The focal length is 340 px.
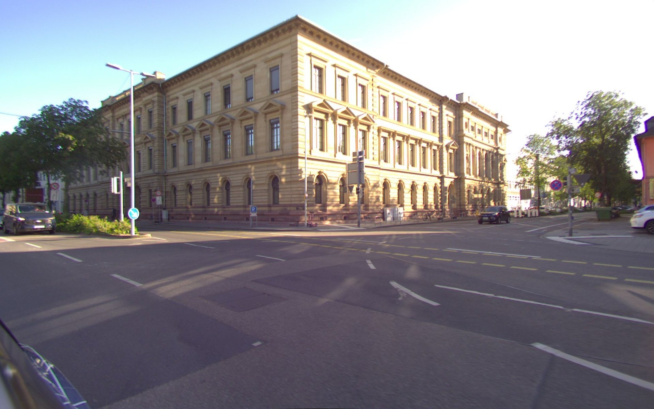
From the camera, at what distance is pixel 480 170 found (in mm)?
56737

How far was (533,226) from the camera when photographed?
86.0 feet

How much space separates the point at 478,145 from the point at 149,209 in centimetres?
4917

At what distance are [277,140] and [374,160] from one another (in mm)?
10888

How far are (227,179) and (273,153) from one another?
22.3ft

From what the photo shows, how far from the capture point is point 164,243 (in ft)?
47.8

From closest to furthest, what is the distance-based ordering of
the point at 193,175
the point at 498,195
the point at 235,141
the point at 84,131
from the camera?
the point at 84,131, the point at 235,141, the point at 193,175, the point at 498,195

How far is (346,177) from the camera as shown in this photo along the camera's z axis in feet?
106

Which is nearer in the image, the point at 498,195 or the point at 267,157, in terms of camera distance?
the point at 267,157

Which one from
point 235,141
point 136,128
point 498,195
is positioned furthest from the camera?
point 498,195

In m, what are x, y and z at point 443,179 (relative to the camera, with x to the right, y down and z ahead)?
(16.88, -3.16, 47.11)

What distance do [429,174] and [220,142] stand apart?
2621cm

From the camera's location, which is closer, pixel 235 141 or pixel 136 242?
pixel 136 242

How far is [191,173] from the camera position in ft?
124

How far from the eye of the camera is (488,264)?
8.34 meters

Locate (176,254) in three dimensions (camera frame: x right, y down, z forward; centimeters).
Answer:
(-467, 160, 1090)

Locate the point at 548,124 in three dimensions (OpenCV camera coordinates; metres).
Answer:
(27.41, -9.22, 41.06)

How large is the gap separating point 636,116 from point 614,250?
30.4m

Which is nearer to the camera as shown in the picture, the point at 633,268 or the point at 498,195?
the point at 633,268

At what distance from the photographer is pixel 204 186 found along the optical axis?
3663cm

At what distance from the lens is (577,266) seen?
8094mm

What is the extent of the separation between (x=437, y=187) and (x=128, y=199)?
42873 millimetres

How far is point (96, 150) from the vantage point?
26163 millimetres
